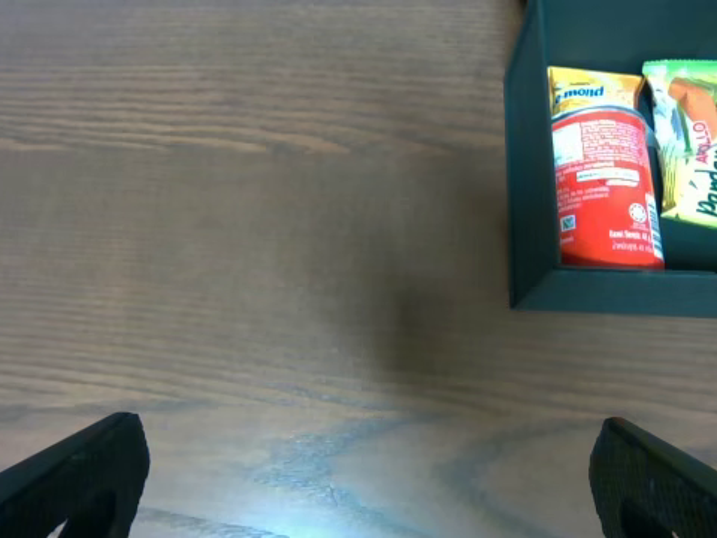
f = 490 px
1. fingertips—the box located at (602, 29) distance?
Roughly 331mm
